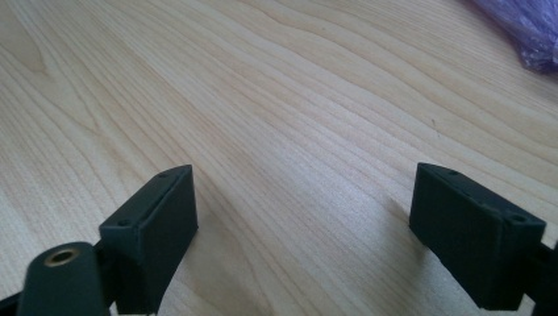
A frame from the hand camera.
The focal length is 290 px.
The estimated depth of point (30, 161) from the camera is 4.5 in.
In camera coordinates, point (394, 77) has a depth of 5.4 in.
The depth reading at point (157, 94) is 5.2 in.
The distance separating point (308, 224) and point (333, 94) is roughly 2.5 in.
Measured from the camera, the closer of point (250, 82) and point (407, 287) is point (407, 287).
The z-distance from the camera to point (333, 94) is 5.2 in.
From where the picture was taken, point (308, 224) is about 4.0 in away.
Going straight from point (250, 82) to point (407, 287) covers 4.1 in.
